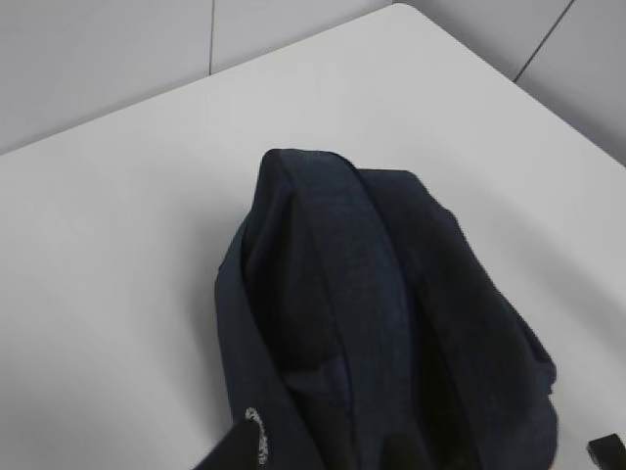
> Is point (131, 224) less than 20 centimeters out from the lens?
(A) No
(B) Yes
A
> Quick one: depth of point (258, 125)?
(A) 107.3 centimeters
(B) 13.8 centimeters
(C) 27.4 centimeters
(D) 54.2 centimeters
D
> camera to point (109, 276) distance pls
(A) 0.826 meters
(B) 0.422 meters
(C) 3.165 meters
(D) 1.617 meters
B
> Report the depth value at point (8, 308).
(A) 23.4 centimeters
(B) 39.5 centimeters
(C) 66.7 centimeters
B
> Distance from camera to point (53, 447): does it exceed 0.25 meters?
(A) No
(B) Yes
B
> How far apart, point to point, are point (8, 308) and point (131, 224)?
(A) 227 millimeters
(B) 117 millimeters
B
